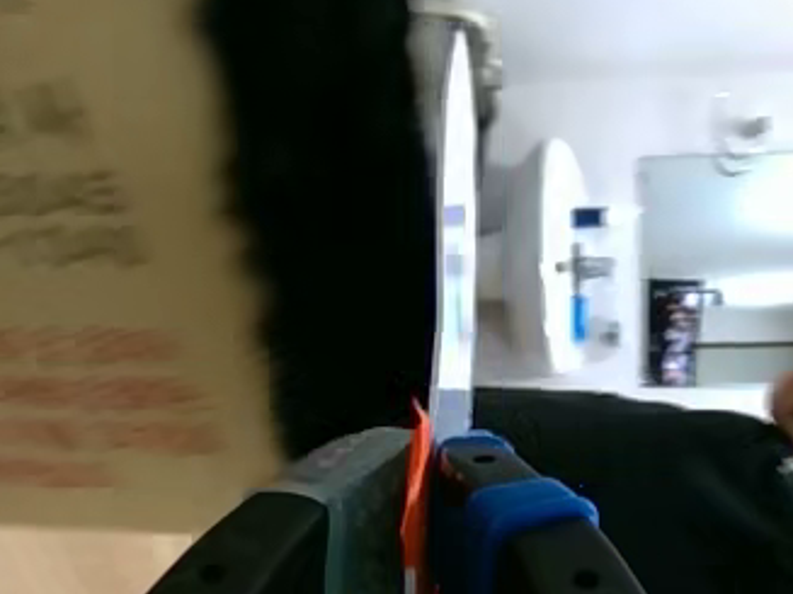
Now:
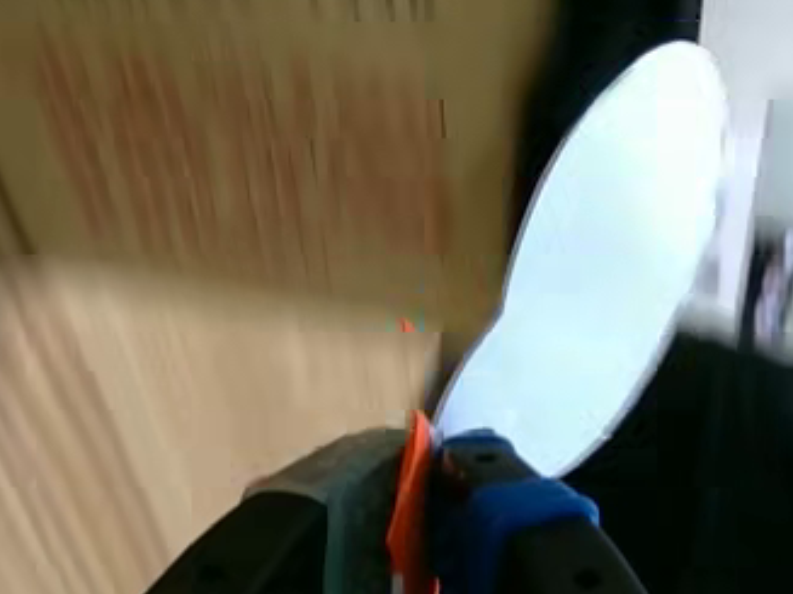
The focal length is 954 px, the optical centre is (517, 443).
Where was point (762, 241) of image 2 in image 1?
[653, 296]
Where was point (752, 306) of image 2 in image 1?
[659, 358]
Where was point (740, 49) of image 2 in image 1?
[601, 121]
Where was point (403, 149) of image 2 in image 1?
[158, 386]
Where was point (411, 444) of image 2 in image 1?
on the gripper
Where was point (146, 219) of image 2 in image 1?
out of view
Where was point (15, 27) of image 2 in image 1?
out of view
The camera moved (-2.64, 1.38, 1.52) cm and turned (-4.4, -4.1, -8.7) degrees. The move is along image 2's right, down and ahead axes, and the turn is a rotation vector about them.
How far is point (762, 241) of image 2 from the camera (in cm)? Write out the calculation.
Same point in image 1: (653, 296)
Lens distortion: small
Without the rotation = (653, 296) rotated by (4.4, 4.1, 8.7) degrees = (753, 246)
Parallax in x = 753 - 762 = -9 px, too small to triangulate
Depth ≈ 273.7 cm
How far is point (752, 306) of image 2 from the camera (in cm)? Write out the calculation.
Same point in image 1: (659, 358)
Lens distortion: small
Without the rotation = (659, 358) rotated by (4.4, 4.1, 8.7) degrees = (748, 310)
Parallax in x = 748 - 752 = -4 px, too small to triangulate
Depth ≈ 274.6 cm
